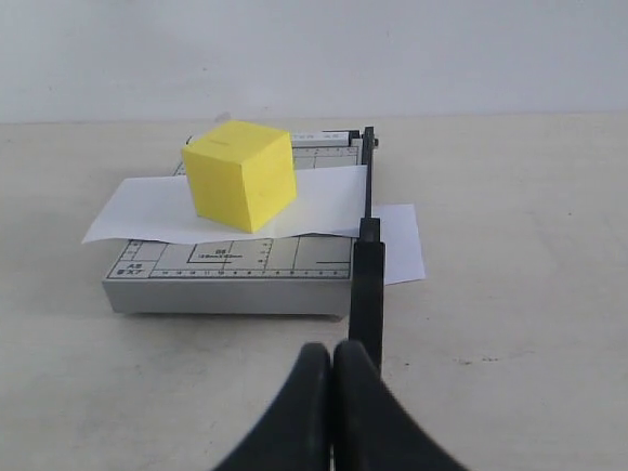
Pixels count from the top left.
> In this image, is the yellow cube @ <239, 174> narrower than 6 inches? (yes/no)
Yes.
> When you look at this photo, can you tell me which of the two, the white paper @ <139, 214> or the yellow cube @ <239, 174>, is positioned farther away from the camera that took it? Tell me briefly.
Farther: the white paper
> Where along the depth axis is the grey gridded cutter board @ <226, 275>, counting from the camera? [inches] Answer in a sentence.
It's about 14.5 inches away.
